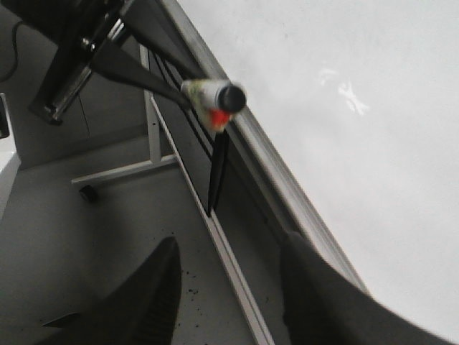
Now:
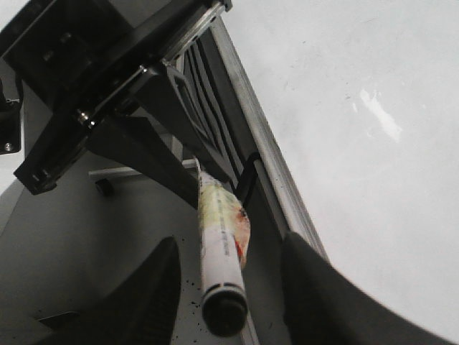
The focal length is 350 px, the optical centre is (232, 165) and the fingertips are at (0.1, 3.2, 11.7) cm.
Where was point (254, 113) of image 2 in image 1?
[214, 69]
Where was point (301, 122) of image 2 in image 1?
[253, 67]
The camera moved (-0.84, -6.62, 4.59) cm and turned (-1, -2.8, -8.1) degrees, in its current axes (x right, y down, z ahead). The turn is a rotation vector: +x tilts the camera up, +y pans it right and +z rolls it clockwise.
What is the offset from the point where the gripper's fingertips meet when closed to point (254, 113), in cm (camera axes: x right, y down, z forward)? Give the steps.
Match in image 1: (214, 69)
Lens distortion: small
Corrected for the turn = (214, 69) rotated by (1, 2.8, 8.1) degrees = (245, 62)
Parallax in y = 62 - 113 = -51 px
Pixels from centre = 62 - 165 = -103 px
Depth = (focal length * move down - pixels from centre * move ahead) / parallax = (350 * (-6.62) - (-103) * 4.59) / (-51) = (-2317 - (-472.77)) / (-51) = -1844.23 / (-51) = 36.2 cm
Right of the camera = (x - centre x) * depth / focal length = (254 - 232) * 36.2 / 350 = 2.3 cm
Down from the camera = (y - centre y) * depth / focal length = (113 - 165) * 36.2 / 350 = -5.4 cm
Offset = (right, down, depth) - fingertips = (2.3, -5.4, 36.2) - (0.1, 3.2, 11.7) = (2.2, -8.6, 24.5) cm
Between the fingers? no
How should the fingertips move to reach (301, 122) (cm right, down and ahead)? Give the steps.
Match in image 1: (253, 67)
Lens distortion: small
Corrected for the turn = (253, 67) rotated by (1, 2.8, 8.1) degrees = (285, 65)
Parallax in y = 65 - 122 = -57 px
Pixels from centre = 65 - 165 = -100 px
Depth = (focal length * move down - pixels from centre * move ahead) / parallax = (350 * (-6.62) - (-100) * 4.59) / (-57) = (-2317 - (-459)) / (-57) = -1858 / (-57) = 32.6 cm
Right of the camera = (x - centre x) * depth / focal length = (301 - 232) * 32.6 / 350 = 6.4 cm
Down from the camera = (y - centre y) * depth / focal length = (122 - 165) * 32.6 / 350 = -4.0 cm
Offset = (right, down, depth) - fingertips = (6.4, -4.0, 32.6) - (0.1, 3.2, 11.7) = (6.3, -7.2, 20.9) cm
Between the fingers? no
